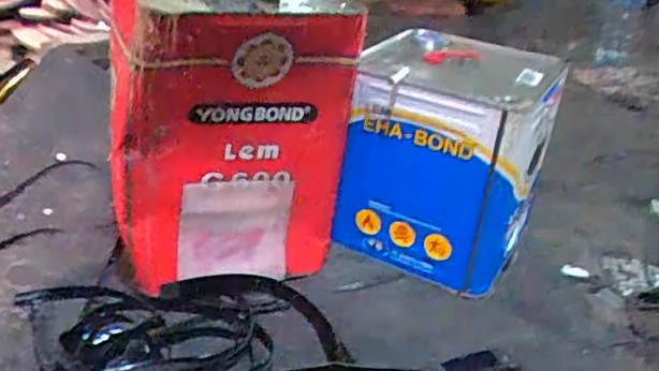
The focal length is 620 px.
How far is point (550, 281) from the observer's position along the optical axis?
2.716 ft

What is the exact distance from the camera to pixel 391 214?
31.56 inches

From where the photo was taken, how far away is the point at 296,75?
67.2cm

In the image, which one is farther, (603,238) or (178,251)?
(603,238)

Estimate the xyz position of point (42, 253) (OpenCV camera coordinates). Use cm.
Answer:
(-35.1, 8.3, 76.2)

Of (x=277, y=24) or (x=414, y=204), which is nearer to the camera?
(x=277, y=24)

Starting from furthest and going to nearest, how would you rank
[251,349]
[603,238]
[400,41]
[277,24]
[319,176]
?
[603,238] > [400,41] > [319,176] > [251,349] > [277,24]

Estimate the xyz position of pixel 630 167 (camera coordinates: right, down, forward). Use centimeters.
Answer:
(58.7, -3.5, 121.7)

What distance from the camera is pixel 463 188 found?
737mm

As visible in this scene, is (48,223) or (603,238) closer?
(48,223)

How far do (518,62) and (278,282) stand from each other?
0.43 meters

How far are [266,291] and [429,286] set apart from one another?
205 mm

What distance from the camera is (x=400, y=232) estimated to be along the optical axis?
2.626ft

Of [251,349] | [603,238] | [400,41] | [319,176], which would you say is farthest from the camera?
[603,238]

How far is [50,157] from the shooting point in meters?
0.91

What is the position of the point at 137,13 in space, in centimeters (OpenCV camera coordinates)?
(-17.7, -15.9, 57.7)

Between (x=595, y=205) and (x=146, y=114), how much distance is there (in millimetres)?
861

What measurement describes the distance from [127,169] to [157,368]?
210 millimetres

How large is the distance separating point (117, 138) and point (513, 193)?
45.9 cm

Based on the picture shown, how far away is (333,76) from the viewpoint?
698 millimetres

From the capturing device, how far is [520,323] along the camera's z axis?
75.7cm

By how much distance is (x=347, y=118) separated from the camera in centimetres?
75.0

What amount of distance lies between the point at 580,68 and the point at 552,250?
78.1 cm
